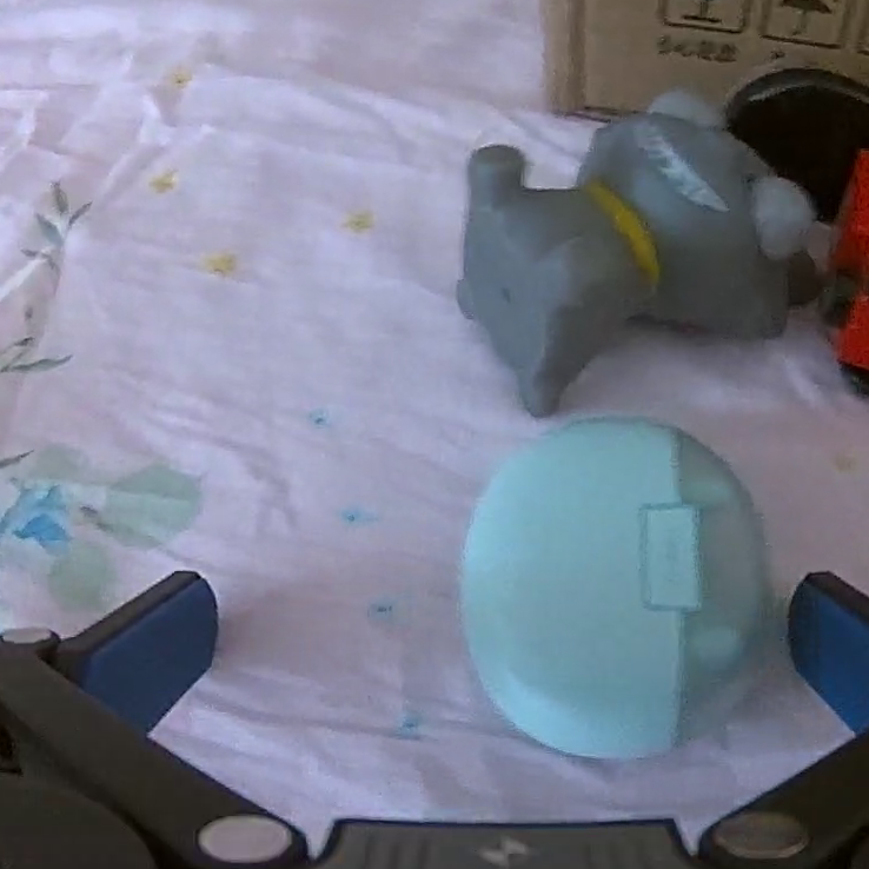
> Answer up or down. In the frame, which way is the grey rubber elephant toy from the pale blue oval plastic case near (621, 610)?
up
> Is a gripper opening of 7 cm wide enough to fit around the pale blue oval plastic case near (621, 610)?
yes
